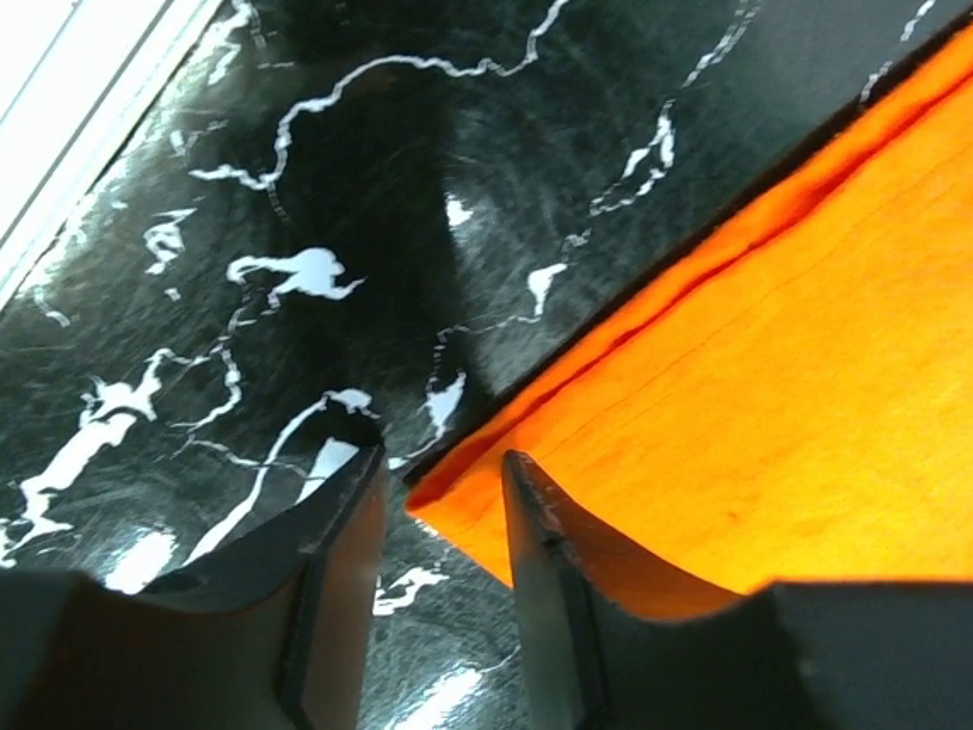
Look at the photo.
the orange cloth at column 778, row 414 lateral offset from jaws: Right by 8.4 centimeters.
the orange cloth at column 778, row 414 range from camera: 16.6 centimeters.
